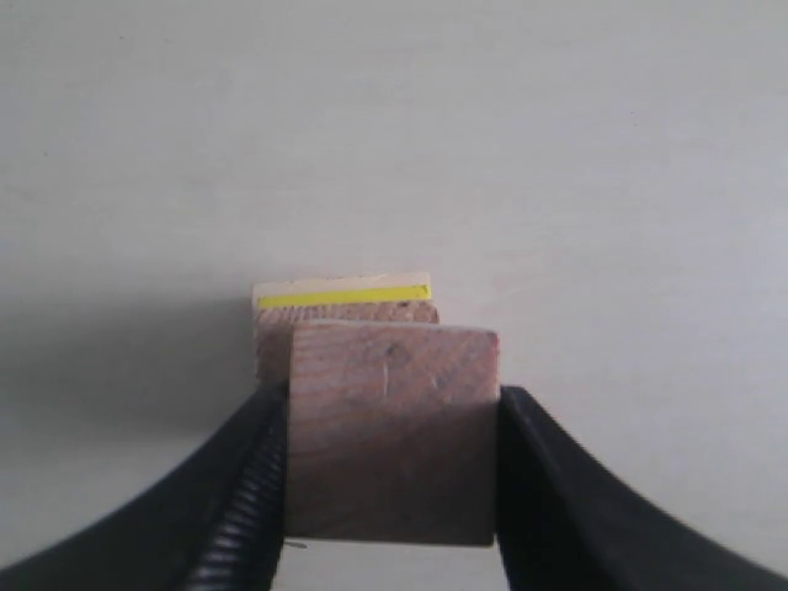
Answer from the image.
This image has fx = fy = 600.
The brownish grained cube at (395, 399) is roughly 0.04 metres across.
